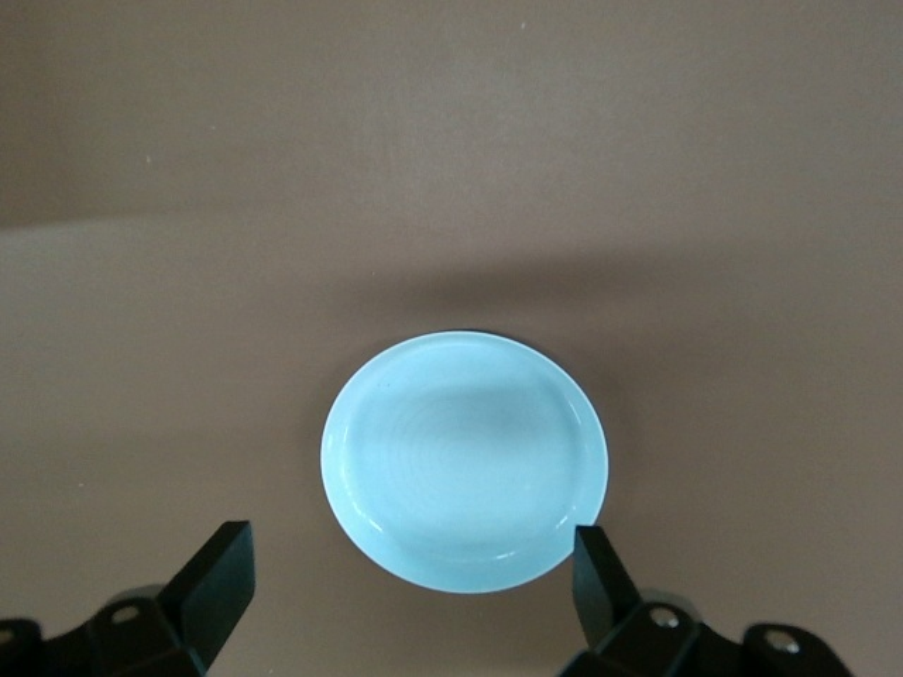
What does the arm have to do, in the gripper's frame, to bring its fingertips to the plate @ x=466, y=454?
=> right by 20 mm, then down by 39 mm, then forward by 196 mm
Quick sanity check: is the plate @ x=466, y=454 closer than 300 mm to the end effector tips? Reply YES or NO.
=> YES
